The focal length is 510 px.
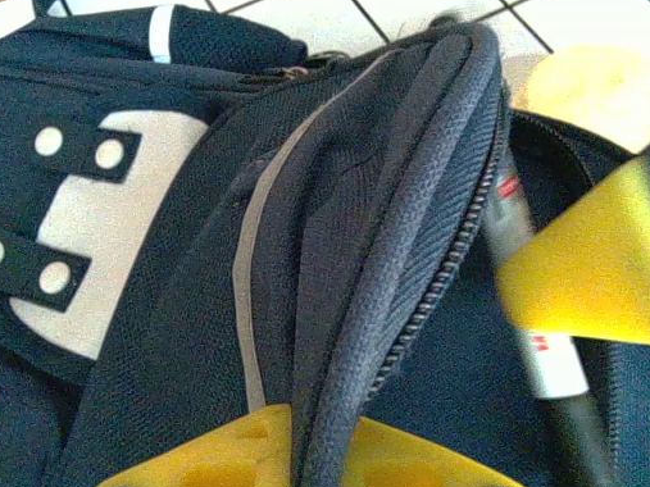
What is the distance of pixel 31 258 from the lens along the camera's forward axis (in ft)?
0.690

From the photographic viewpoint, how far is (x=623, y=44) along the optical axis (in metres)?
0.390

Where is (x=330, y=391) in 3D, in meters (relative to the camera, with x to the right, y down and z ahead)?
(0.001, 0.019, 0.066)

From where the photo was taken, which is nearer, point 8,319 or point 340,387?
point 340,387

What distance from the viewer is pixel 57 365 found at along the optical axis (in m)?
0.195

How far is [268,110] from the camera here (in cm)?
20.3

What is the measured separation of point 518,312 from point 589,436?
38 millimetres

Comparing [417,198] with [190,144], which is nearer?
[417,198]

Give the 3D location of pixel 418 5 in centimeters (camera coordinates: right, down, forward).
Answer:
(7.2, -18.3, 39.6)

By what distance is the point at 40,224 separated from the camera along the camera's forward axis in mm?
220

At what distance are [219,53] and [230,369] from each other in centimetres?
20.7

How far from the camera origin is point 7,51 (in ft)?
0.816

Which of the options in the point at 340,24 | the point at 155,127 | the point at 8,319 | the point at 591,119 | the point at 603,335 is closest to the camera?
the point at 603,335

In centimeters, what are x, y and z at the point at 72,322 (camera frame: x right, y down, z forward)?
(-10.4, 3.3, 20.2)

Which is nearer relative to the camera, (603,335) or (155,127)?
(603,335)

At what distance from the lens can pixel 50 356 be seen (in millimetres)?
197

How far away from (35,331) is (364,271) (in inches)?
7.18

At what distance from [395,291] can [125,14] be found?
0.263m

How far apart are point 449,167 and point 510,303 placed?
0.057 meters

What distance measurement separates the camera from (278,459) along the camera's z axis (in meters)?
0.071

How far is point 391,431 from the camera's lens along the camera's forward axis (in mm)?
80

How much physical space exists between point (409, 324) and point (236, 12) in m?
0.374

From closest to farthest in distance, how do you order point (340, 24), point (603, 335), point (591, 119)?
point (603, 335) < point (591, 119) < point (340, 24)
